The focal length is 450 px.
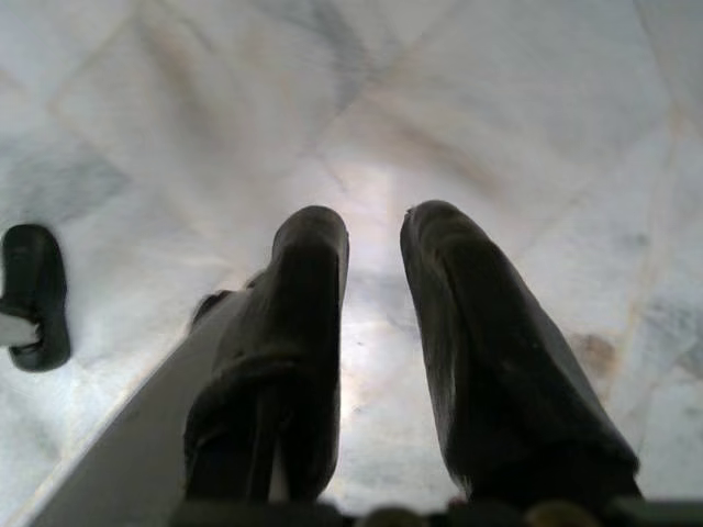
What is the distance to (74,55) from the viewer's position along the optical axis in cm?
57.9

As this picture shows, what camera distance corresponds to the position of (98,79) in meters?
0.583

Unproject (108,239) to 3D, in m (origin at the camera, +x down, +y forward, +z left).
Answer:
(-0.017, 0.600, 0.324)

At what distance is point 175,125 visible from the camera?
0.596m

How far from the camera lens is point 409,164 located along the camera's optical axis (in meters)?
0.633

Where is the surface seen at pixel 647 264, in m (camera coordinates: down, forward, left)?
(0.018, 0.689, -0.470)

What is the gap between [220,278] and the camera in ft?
2.029

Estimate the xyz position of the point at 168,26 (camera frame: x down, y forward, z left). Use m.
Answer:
(-0.298, 0.587, 0.236)

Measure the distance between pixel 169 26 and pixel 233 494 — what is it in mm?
659

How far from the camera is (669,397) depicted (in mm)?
715

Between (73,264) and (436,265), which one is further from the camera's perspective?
(73,264)

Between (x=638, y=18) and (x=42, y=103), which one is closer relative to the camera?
(x=42, y=103)

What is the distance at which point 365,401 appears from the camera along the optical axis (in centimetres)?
66.2

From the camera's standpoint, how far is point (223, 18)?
0.593 m

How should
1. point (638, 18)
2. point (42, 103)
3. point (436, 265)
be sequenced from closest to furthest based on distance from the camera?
point (436, 265) < point (42, 103) < point (638, 18)

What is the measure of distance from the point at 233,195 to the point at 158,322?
0.204 meters

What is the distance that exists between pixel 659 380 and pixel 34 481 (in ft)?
3.138

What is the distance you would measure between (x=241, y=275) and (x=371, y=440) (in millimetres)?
318

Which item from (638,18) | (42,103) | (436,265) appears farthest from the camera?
(638,18)

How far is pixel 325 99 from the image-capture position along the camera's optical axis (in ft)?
2.010

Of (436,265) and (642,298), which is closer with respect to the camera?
(436,265)

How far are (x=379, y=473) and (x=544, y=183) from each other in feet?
1.653

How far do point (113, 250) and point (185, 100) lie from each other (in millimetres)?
225
